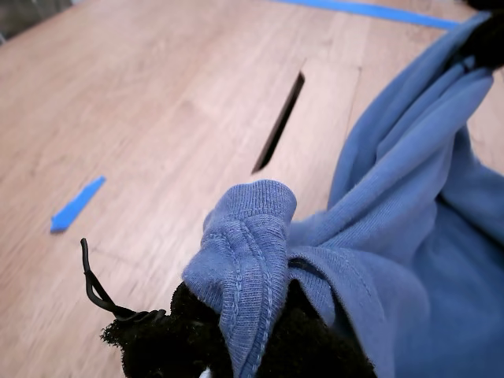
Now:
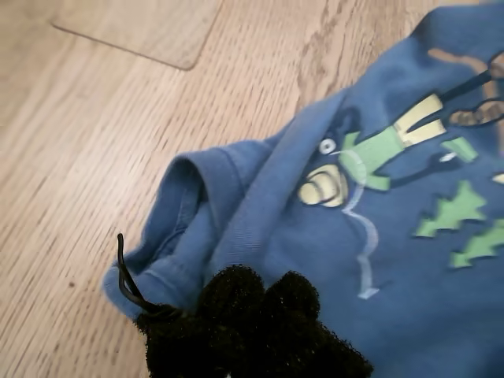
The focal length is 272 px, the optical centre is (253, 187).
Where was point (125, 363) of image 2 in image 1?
out of view
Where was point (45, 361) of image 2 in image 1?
out of view
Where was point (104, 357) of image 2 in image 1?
out of view
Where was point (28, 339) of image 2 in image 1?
out of view
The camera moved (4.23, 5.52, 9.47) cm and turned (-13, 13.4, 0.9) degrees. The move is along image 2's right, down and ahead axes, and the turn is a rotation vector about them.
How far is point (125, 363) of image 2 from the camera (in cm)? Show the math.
Same point in image 1: out of view, so can't triangulate
Estimated depth ≈ 11.4 cm
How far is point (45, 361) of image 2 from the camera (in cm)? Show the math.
Same point in image 1: out of view, so can't triangulate
Estimated depth ≈ 10.6 cm
